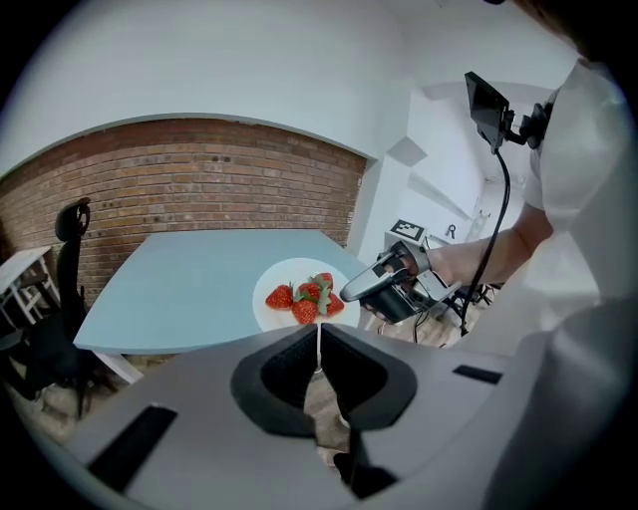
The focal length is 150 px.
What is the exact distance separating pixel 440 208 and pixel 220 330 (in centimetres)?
289.0

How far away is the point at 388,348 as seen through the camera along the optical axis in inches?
2.73

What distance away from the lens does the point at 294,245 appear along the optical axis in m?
0.84

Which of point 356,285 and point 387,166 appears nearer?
point 356,285

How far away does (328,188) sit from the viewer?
107.4 cm

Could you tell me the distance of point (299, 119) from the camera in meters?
0.65

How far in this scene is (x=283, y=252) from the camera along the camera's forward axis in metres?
0.74

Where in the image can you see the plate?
(298, 269)

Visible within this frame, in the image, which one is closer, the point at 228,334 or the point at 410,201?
the point at 228,334

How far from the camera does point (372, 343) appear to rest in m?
0.08

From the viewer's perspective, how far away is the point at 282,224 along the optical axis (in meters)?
1.04

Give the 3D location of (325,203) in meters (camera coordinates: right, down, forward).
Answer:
(0.049, -0.380, 1.123)

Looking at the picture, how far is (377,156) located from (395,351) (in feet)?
4.18

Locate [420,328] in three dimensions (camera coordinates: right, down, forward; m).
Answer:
(1.043, 0.780, 1.292)

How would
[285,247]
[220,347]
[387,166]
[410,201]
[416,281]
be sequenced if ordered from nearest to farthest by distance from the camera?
[220,347]
[416,281]
[285,247]
[387,166]
[410,201]

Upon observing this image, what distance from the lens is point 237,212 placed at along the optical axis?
33.69 inches

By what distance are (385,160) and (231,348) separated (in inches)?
50.87

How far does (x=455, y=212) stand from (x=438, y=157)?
5.021ft
